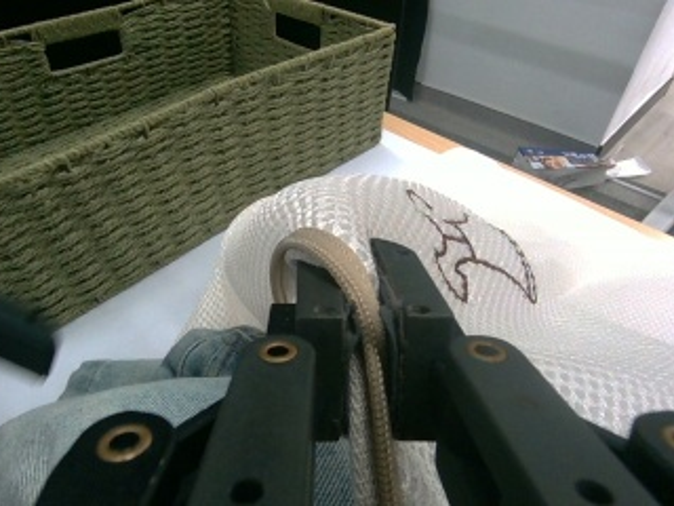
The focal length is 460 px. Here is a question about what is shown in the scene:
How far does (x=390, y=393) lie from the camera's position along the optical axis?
0.083m

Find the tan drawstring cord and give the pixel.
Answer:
(346, 270)

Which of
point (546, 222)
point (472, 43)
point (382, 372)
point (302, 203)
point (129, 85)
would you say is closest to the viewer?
point (382, 372)

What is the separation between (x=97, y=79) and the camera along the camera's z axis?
1.578 ft

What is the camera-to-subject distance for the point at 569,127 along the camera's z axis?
1.554 meters

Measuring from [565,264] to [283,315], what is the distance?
11.69 inches

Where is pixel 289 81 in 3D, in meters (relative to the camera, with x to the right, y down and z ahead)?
(-0.037, -0.133, 0.351)

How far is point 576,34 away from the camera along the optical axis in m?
1.400

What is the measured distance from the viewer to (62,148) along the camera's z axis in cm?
46.6

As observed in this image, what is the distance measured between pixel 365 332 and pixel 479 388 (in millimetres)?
29

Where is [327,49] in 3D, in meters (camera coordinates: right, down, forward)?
(-0.008, -0.162, 0.363)

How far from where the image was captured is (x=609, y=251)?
346 mm

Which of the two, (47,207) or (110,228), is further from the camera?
(110,228)

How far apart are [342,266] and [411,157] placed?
1.268 feet

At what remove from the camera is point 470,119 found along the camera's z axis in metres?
1.764

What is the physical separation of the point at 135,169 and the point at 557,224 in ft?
1.036

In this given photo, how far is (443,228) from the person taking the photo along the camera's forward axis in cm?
18.4

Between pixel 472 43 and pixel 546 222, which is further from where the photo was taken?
pixel 472 43
